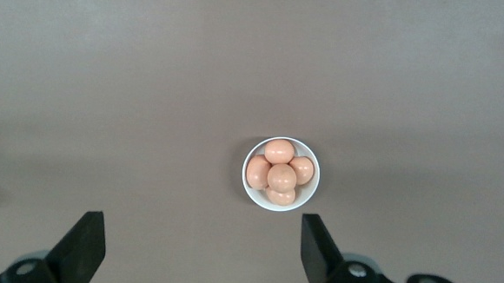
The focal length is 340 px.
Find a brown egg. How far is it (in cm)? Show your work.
Pixel: (304, 168)
Edges: (298, 157), (308, 182)
Span in the image = sqrt((308 - 298)^2 + (182 - 157)^2) = 27 px
Physical span ≈ 3.9 cm
Depth = focal length * physical span / span in the image = 340 * 3.9 / 27 = 49.1 cm
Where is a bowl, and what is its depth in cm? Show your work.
Pixel: (304, 192)
Edges: (242, 174), (319, 174)
Span in the image = 319 - 242 = 77 px
Physical span ≈ 11.9 cm
Depth = focal length * physical span / span in the image = 340 * 11.9 / 77 = 52.5 cm
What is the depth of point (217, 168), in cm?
56.1
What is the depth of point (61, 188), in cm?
57.2
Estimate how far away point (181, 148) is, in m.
0.559
